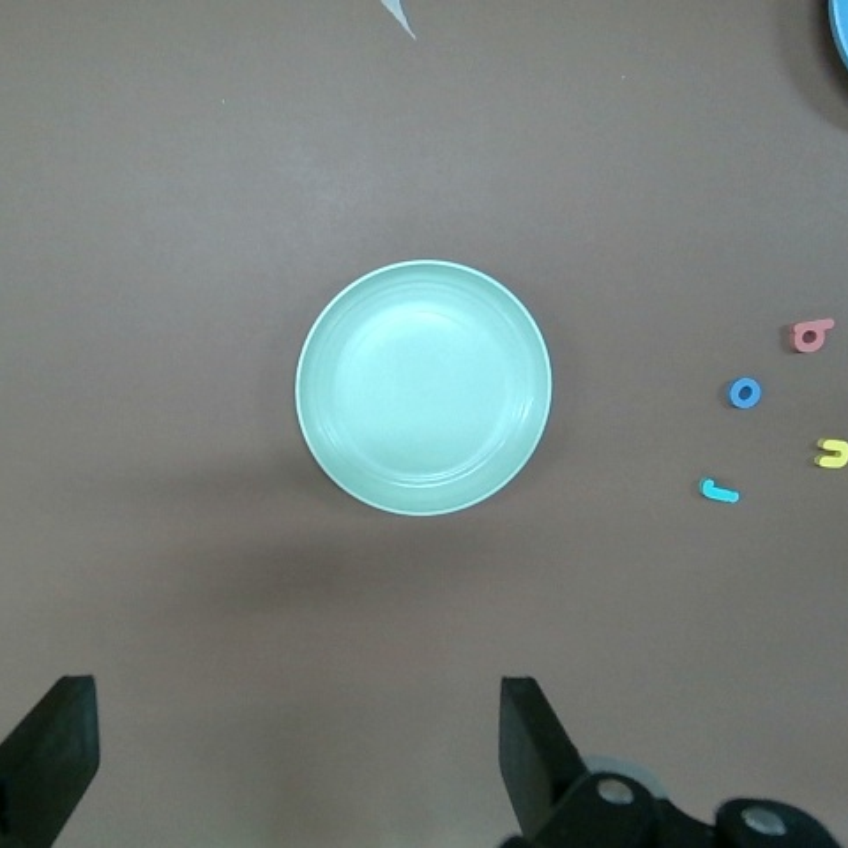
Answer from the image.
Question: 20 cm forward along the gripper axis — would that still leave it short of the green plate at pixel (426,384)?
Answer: Yes.

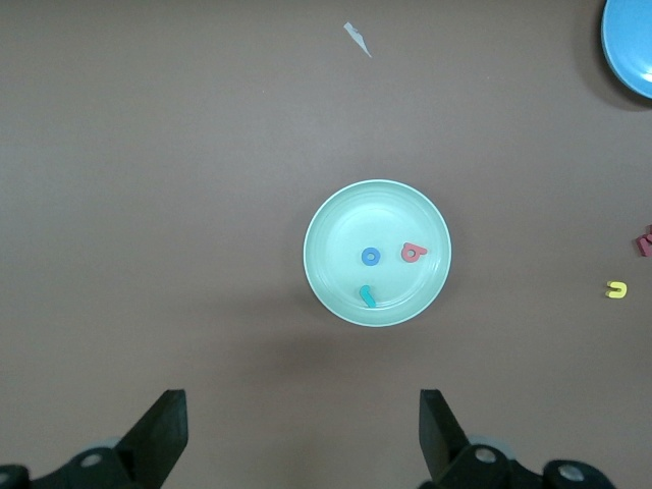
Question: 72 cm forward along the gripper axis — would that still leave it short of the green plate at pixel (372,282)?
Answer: No.

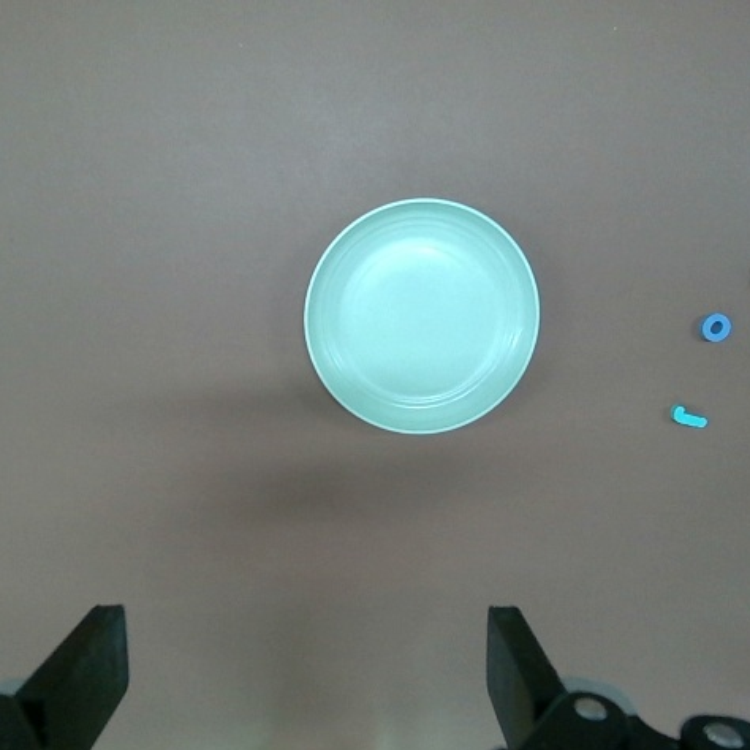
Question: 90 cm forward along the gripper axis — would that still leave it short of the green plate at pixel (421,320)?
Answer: No.

